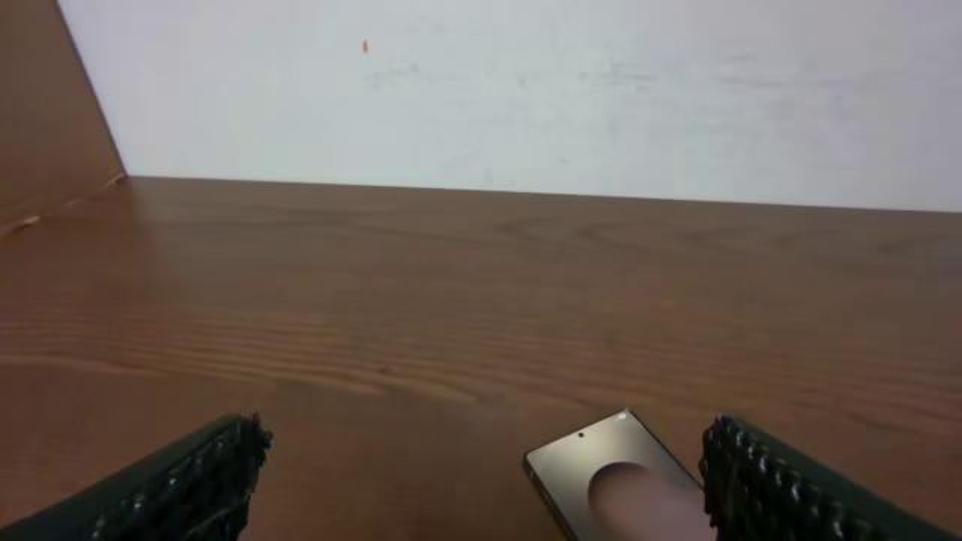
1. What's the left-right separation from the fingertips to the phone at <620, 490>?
7.2 centimetres to the right
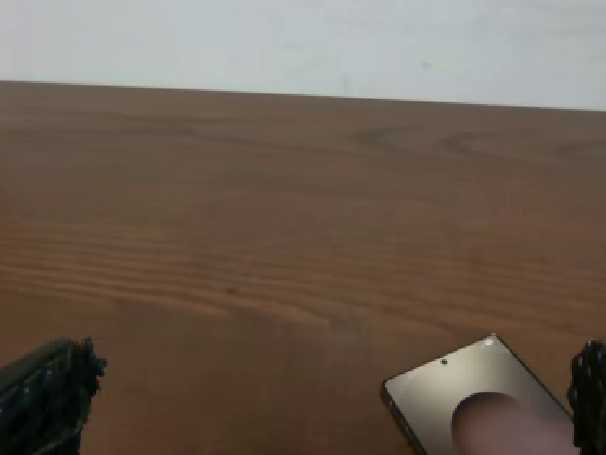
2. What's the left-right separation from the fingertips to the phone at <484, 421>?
7.3 centimetres to the right
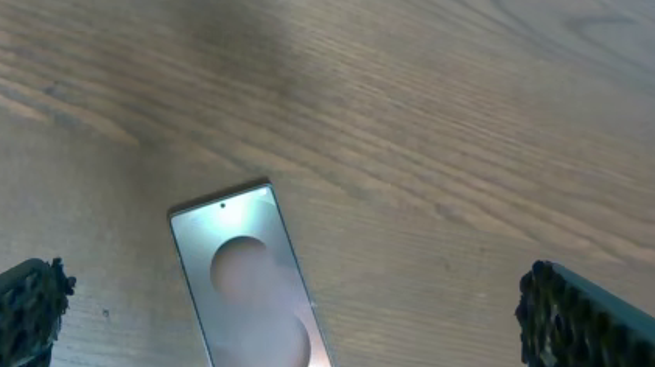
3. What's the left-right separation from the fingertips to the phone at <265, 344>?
1.9 centimetres to the left
